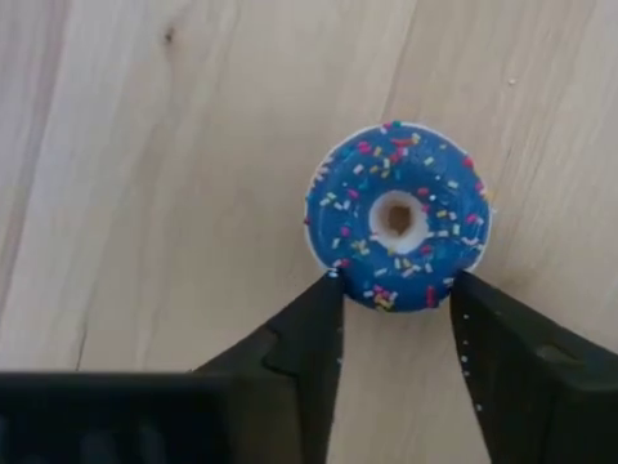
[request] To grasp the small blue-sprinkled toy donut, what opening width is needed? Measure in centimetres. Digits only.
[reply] 4.2
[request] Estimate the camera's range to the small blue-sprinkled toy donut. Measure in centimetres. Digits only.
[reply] 10.3
